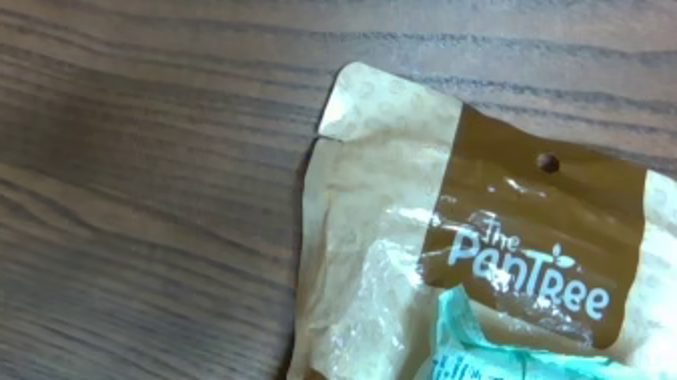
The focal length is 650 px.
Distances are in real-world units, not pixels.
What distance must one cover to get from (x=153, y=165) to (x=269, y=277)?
5.8 centimetres

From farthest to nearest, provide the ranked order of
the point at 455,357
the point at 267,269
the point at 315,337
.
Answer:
the point at 267,269, the point at 315,337, the point at 455,357

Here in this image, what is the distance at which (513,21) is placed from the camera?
0.23m

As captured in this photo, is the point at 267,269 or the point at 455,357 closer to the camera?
the point at 455,357

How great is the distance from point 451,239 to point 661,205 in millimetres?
79

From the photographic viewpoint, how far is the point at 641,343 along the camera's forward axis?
225 mm

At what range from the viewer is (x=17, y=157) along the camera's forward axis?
0.22 meters

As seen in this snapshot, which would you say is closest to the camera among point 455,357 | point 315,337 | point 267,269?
point 455,357

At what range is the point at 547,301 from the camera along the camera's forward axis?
0.21 meters

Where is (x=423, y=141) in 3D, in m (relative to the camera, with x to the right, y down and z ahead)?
(0.028, -0.016, 0.222)

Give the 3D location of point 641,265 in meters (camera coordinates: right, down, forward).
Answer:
(0.098, 0.025, 0.225)

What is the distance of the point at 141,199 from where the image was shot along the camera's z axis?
22.7cm

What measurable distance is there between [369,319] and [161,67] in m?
0.11

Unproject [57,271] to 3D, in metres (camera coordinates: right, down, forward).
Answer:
(-0.104, 0.030, 0.229)

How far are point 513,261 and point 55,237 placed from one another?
0.16 meters

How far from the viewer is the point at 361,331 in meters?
0.21

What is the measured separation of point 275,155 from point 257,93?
0.02 meters

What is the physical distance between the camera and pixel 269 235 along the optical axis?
23.4 centimetres

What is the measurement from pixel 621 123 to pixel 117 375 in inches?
8.06

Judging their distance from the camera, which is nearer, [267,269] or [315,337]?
[315,337]

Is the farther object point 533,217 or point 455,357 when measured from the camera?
point 533,217

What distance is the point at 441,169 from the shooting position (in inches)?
8.60

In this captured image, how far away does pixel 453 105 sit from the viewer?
230 mm
